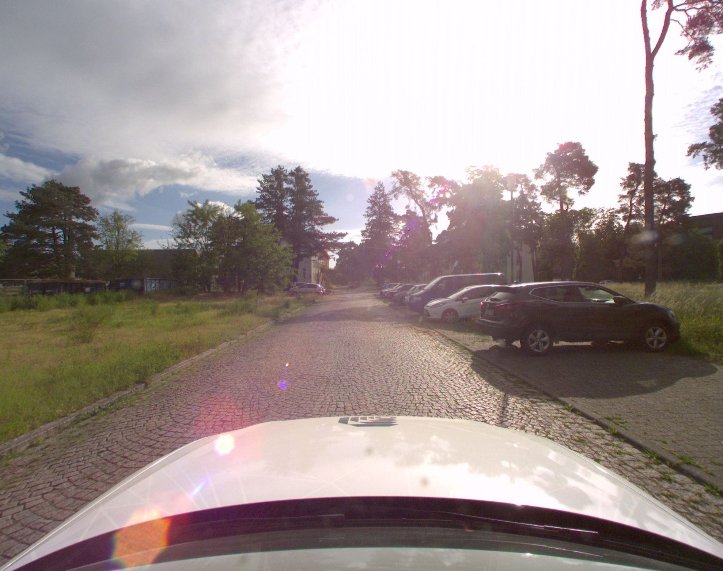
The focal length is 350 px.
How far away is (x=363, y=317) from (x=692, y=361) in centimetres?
1132

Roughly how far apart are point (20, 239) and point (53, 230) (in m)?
7.18

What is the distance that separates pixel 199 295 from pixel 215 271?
2.66 metres

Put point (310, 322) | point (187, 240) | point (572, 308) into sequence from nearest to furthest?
point (572, 308) < point (310, 322) < point (187, 240)

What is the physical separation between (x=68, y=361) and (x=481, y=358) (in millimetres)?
8195

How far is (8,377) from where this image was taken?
4949 mm

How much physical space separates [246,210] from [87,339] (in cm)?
2886

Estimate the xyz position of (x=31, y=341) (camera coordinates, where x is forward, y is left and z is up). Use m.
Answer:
(9.50, 8.79, -1.47)

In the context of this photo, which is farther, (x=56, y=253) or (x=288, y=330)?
(x=56, y=253)

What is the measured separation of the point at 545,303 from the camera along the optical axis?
7698mm

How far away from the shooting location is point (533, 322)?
7909 millimetres

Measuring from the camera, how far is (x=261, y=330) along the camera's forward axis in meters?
12.2

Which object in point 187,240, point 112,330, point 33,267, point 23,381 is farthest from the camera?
point 33,267

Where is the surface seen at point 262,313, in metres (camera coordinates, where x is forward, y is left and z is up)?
(15.84, 4.44, -1.22)

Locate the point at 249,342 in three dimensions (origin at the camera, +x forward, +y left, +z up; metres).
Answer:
(9.87, 3.12, -1.56)

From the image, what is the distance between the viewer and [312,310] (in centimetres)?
2071

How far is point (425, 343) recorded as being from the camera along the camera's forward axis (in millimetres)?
9231

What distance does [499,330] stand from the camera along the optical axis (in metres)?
7.84

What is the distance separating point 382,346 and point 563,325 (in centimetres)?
397

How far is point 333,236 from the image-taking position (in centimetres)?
5983

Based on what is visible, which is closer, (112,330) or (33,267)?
(112,330)

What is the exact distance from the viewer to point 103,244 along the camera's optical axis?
61.0 metres

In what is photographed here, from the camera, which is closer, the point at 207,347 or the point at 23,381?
the point at 23,381
